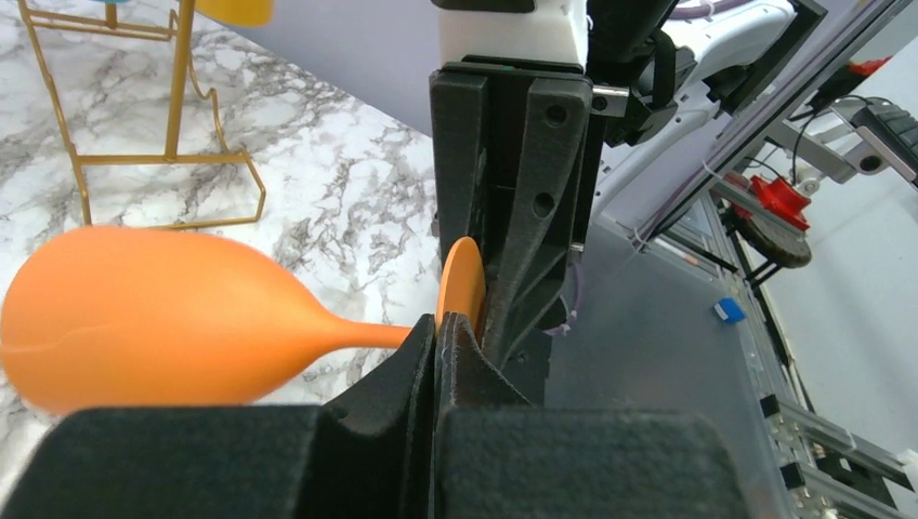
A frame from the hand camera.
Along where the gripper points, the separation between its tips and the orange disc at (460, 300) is 14 millimeters.
